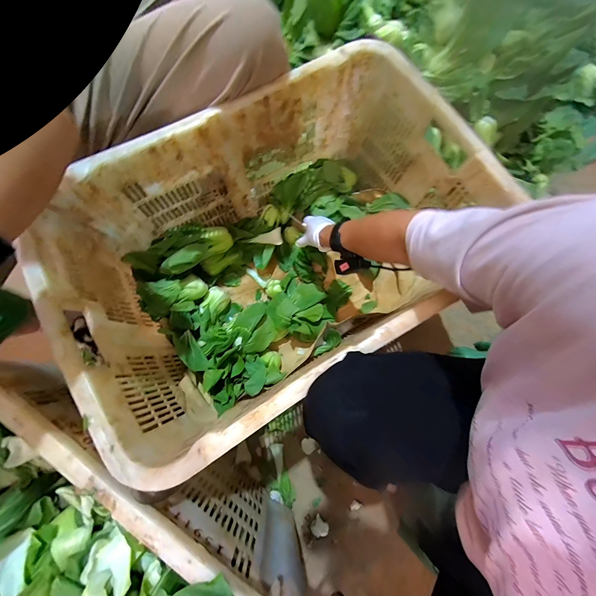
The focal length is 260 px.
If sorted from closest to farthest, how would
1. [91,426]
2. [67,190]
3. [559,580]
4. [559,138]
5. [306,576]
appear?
[559,580]
[91,426]
[67,190]
[306,576]
[559,138]

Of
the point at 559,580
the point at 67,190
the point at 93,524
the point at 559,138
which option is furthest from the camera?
the point at 559,138

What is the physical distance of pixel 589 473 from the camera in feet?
0.542

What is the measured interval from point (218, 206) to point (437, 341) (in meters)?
0.650

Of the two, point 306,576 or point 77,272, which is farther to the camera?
point 306,576

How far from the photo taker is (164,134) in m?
0.405

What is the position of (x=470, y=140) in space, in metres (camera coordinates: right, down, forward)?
(0.279, -0.254, 0.425)

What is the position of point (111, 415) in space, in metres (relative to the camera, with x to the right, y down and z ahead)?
(-0.229, 0.144, 0.322)

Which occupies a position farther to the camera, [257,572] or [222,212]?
[222,212]

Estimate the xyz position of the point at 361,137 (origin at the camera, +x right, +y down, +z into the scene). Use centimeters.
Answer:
(15.0, -37.8, 62.0)

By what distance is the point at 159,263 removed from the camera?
22.76 inches

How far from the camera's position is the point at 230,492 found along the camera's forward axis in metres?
0.470

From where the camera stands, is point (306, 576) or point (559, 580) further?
point (306, 576)

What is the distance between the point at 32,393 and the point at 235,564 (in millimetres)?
371

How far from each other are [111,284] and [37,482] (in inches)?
12.33

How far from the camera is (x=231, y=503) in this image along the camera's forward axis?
44.9cm

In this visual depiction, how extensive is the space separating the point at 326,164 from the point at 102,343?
58.6cm

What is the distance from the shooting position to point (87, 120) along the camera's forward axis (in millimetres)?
427

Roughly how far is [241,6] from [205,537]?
2.265 ft

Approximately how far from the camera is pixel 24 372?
40.4cm

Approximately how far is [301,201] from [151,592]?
0.712m

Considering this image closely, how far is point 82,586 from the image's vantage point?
0.299 metres

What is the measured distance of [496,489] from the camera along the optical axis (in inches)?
8.38
